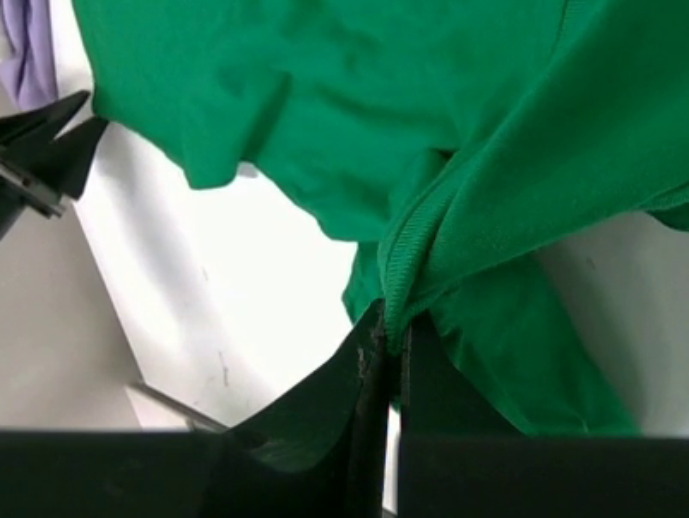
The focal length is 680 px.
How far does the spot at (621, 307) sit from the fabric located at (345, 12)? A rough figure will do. 17 cm
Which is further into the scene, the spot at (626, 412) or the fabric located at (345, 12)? the fabric located at (345, 12)
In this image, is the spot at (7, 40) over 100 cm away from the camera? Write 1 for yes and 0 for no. 0
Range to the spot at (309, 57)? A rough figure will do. 33 cm
